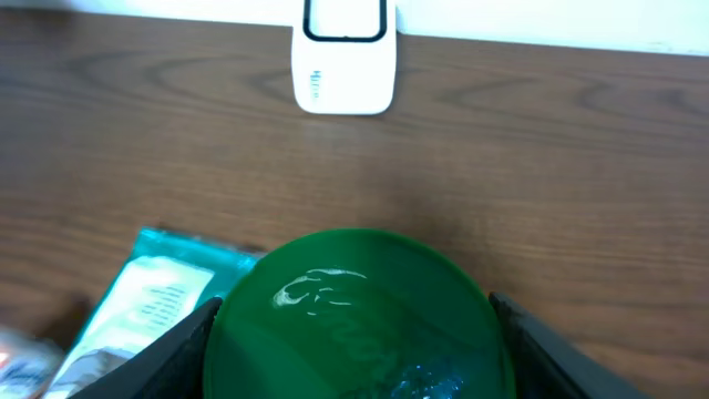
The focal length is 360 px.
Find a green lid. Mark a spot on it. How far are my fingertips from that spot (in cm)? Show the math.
Where the fingertips would meet: pixel (350, 329), depth ≈ 9.5 cm
Green lid: pixel (356, 319), depth ≈ 8.0 cm
Ahead = object depth - fingertip depth = 8.0 - 9.5 = -1.5 cm
Right of the fingertips ≈ 0.1 cm
Down from the fingertips ≈ -0.8 cm
Total distance = √(ahead² + right² + down²) = √((-1.5)² + 0.1² + (-0.8)²) = 1.7 cm
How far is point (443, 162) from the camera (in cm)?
31.4
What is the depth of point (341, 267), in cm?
8.6
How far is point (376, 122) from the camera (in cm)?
34.0
